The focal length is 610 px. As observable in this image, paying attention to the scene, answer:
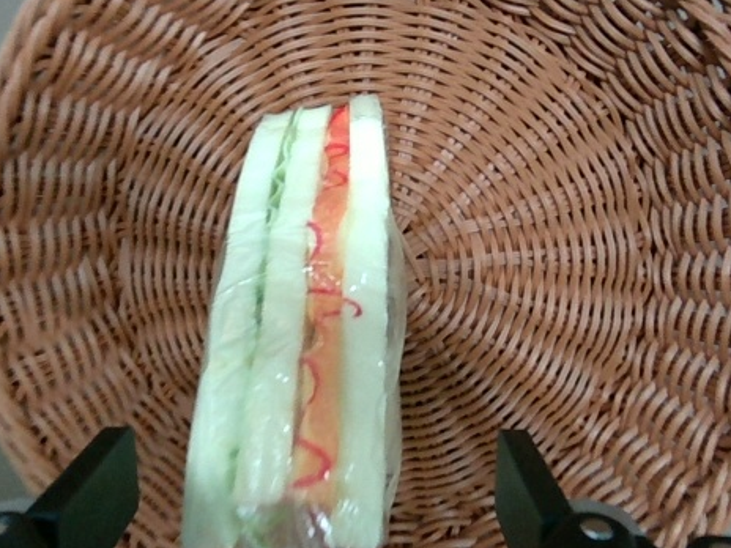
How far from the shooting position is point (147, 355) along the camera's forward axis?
0.26 metres

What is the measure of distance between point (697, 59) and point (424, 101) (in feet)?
0.30

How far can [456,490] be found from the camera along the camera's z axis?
0.841 feet

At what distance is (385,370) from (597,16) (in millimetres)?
143

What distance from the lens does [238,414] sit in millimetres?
152

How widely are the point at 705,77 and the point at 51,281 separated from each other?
0.24 metres

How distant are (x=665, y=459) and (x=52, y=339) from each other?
9.12 inches

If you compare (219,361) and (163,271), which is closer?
(219,361)

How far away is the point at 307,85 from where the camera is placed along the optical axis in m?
0.23

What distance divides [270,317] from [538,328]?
4.72 inches

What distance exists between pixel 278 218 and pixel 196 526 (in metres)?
0.09

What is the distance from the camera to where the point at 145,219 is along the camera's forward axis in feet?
0.81

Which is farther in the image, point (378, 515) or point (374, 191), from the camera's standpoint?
point (374, 191)

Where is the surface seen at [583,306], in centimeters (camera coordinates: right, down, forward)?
(8.4, 1.2, 23.7)

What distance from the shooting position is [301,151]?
199 millimetres

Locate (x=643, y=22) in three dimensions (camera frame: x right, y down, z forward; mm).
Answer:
(92, -83, 197)

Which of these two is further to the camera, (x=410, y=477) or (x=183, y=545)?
(x=410, y=477)

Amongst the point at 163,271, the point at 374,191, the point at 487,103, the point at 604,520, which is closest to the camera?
the point at 604,520

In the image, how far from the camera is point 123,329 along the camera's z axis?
0.26 meters

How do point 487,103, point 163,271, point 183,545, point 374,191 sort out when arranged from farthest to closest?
point 163,271 > point 487,103 > point 374,191 > point 183,545

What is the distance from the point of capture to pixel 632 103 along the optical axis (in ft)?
0.73

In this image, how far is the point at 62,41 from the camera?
202 mm

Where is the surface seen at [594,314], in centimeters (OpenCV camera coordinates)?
(8.9, 1.5, 23.7)
